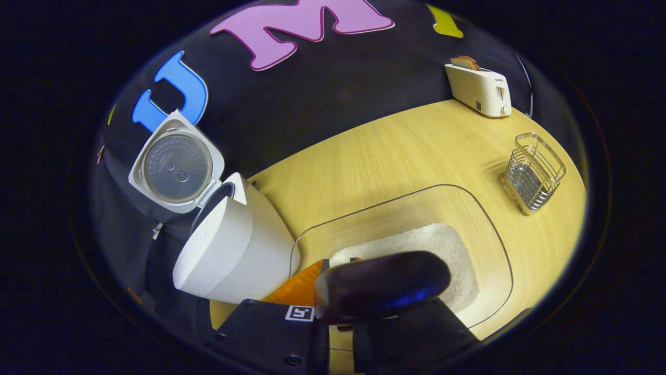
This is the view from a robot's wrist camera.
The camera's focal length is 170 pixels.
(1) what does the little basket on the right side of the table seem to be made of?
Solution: metal wire
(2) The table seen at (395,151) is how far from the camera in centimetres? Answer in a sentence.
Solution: The depth of the table seen at (395,151) is 38.4 centimetres.
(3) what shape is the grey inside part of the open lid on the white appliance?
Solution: round
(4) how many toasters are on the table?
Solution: just one
